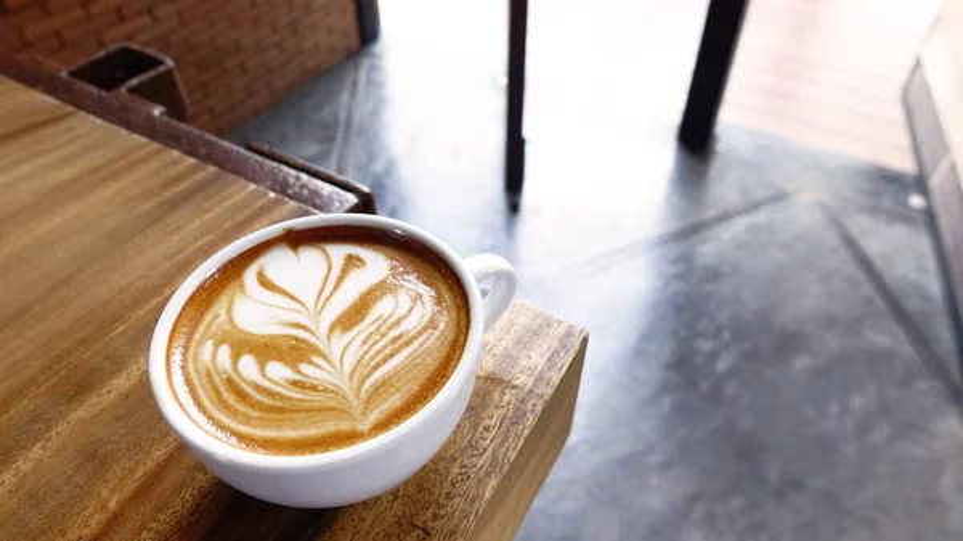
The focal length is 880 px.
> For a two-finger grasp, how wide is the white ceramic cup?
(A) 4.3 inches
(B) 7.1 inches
(A) 4.3 inches
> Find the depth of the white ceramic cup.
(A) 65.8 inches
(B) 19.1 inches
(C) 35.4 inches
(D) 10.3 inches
(D) 10.3 inches
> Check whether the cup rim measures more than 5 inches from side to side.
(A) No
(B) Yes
(A) No
